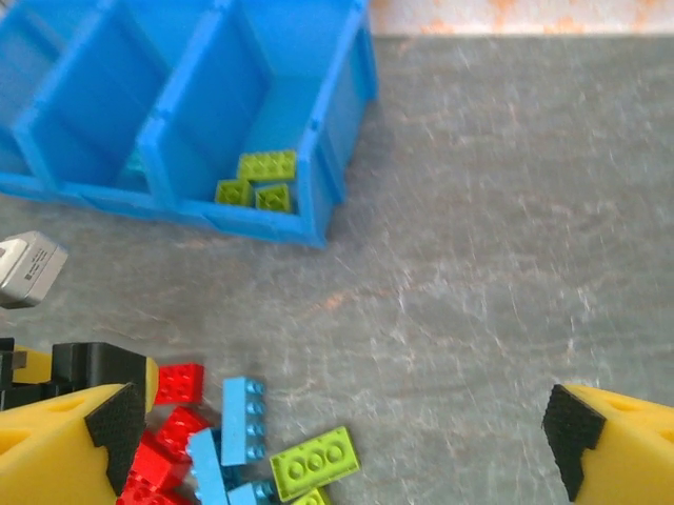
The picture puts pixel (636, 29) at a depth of 44 cm.
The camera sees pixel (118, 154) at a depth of 49 cm.
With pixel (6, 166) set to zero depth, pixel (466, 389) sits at -19 cm.
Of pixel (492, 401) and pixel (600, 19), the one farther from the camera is pixel (600, 19).
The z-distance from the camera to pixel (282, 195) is 41 cm.
